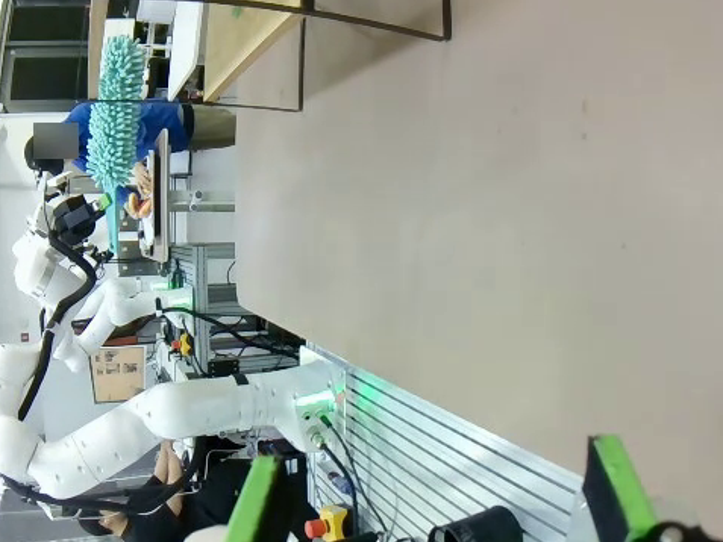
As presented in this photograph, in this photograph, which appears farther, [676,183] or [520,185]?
[520,185]

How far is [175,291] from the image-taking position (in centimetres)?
250.7

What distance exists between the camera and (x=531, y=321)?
0.45 meters

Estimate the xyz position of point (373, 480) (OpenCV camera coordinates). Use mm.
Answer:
(22, 387, 970)

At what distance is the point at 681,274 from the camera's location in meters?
0.32

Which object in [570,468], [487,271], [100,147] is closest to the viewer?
[570,468]

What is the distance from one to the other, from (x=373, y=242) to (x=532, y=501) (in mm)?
374

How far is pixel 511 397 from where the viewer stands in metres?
0.47

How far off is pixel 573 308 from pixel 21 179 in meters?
6.03

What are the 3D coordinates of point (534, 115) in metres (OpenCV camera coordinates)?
(0.142, -0.130, 0.432)

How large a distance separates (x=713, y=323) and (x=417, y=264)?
341 millimetres

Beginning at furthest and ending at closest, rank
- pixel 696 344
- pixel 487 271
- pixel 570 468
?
pixel 487 271 > pixel 570 468 > pixel 696 344

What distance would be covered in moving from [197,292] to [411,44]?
2002 millimetres

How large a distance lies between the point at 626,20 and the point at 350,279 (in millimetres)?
491

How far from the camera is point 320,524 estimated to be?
3.499 feet

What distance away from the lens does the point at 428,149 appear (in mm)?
569

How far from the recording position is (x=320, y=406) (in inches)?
41.67

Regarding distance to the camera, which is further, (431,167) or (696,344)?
(431,167)

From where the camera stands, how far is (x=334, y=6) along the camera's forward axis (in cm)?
74.2

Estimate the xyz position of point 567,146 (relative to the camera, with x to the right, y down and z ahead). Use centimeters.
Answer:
(16.0, -9.9, 40.4)

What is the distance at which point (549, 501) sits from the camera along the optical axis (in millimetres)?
579

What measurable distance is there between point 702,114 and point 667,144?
0.112 ft

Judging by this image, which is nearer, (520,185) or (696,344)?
(696,344)
